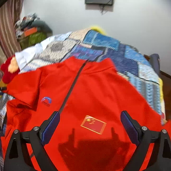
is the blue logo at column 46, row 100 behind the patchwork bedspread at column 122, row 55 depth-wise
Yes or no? no
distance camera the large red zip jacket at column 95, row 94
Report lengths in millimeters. roughly 239 millimeters
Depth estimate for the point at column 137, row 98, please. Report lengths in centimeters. roughly 20.6 centimeters
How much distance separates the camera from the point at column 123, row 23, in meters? roughly 0.856 meters
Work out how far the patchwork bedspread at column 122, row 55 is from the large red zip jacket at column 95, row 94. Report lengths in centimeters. roughly 34.9 centimeters
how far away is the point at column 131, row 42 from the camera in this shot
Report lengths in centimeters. roughly 103.4 centimeters
